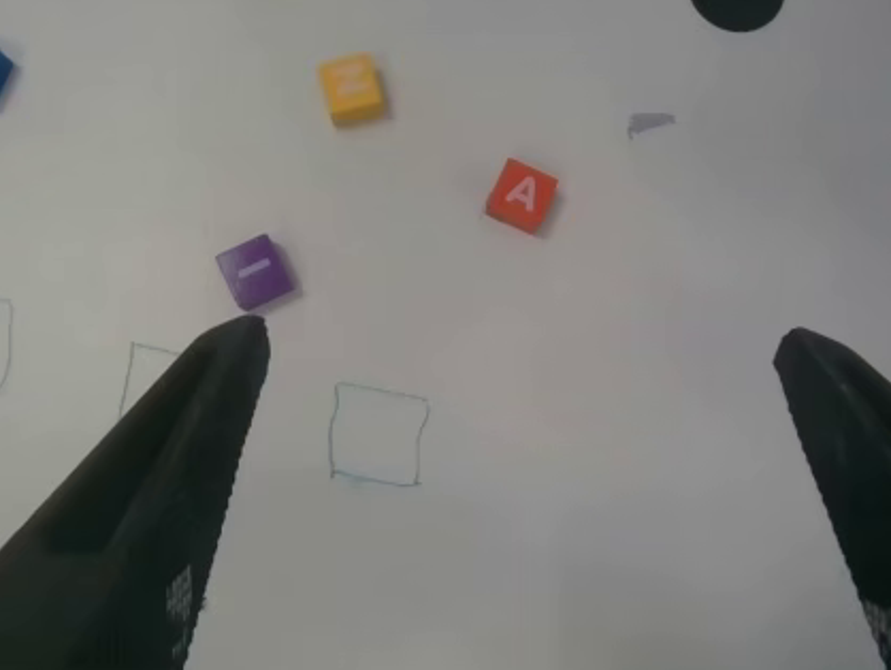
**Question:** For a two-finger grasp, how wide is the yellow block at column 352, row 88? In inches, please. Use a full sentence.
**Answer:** To fit around the yellow block at column 352, row 88, the fingers should spread 1.1 in.

